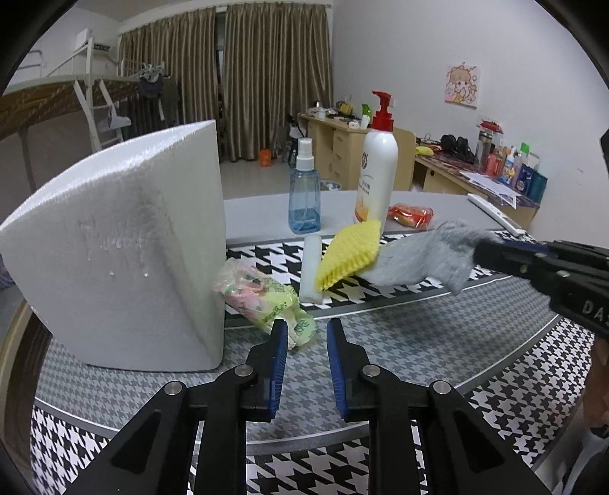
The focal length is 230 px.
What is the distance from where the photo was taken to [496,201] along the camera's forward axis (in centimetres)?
56.4

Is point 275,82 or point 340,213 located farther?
point 275,82

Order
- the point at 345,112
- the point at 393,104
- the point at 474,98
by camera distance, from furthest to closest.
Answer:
the point at 345,112
the point at 393,104
the point at 474,98

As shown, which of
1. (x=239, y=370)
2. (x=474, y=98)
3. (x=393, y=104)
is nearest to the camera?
(x=239, y=370)

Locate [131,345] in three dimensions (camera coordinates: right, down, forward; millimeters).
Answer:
(-126, 58, 127)

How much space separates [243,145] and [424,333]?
3.737m

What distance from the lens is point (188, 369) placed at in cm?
15.7

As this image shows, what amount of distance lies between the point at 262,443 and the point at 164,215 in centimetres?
15.3

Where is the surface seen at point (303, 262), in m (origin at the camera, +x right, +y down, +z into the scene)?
(-0.003, -0.002, 0.263)

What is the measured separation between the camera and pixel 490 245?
114 millimetres

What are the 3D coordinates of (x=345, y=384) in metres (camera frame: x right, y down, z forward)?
(0.014, 0.042, 0.075)

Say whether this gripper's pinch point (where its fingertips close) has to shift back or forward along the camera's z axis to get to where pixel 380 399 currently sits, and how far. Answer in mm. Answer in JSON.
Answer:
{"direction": "back", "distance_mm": 67}

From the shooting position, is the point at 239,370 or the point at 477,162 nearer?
the point at 239,370

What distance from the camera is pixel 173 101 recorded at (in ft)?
7.604

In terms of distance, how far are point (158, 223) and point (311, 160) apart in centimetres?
23.2

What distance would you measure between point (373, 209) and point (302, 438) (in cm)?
27.0

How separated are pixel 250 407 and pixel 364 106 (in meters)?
2.774

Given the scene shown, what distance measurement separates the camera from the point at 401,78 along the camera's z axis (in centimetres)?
144.9

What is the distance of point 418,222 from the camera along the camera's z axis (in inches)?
13.33

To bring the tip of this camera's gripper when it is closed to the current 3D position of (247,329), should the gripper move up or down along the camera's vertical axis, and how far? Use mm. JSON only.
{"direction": "down", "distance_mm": 24}

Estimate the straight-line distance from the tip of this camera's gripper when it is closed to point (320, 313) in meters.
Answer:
0.092

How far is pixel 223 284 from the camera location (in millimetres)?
163

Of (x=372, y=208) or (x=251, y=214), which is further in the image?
(x=251, y=214)

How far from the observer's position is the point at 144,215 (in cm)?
7.8

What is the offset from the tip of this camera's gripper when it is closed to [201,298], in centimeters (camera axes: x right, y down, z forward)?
(-6.7, -1.3, 0.8)

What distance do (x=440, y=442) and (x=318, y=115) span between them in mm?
2824

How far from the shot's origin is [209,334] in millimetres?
149
